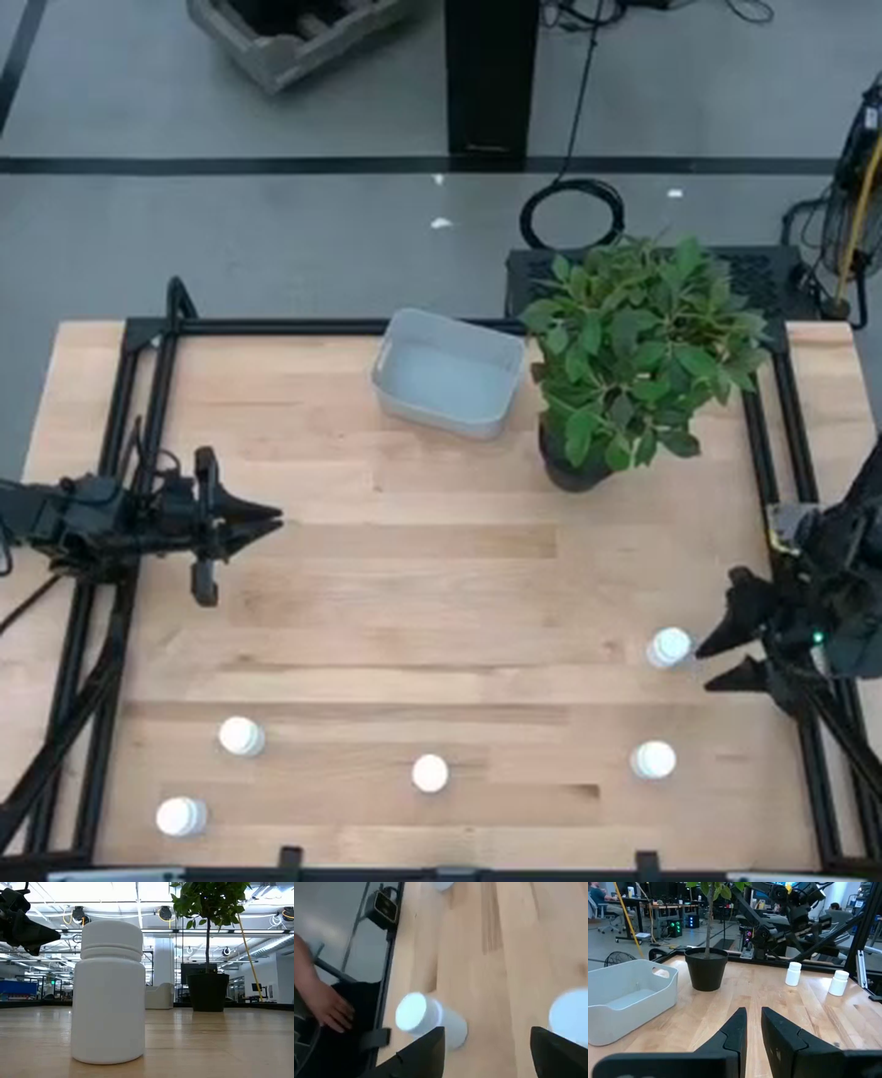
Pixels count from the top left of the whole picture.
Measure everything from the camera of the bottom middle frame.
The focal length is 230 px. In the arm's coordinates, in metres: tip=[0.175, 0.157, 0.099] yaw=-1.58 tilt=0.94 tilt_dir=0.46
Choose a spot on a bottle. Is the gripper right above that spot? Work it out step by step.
Bottle: pixel (426, 1021)
Where the gripper would land: (546, 1066)
Offset right in the picture ≈ -0.084 m
Offset up in the picture ≈ 0.038 m
Picture right, in the arm's axes = (cos(yaw), sin(yaw)) = (cos(-1.58), sin(-1.58)) = (-0.009, -1.000)
Picture up, in the arm's axes = (-sin(yaw), cos(yaw)) = (1.000, -0.009)
Move = offset right * picture right + offset up * picture up = -0.084 * (-0.009, -1.000) + 0.038 * (1.000, -0.009) = (0.039, 0.084) m
New position = tip + move = (0.175, 0.157) + (0.039, 0.084) = (0.214, 0.241) m
Length of the move = sqrt(0.039^2 + 0.084^2) = 0.093 m
Lined up (within 0.02 m)? 0.093 >= 0.02, so no
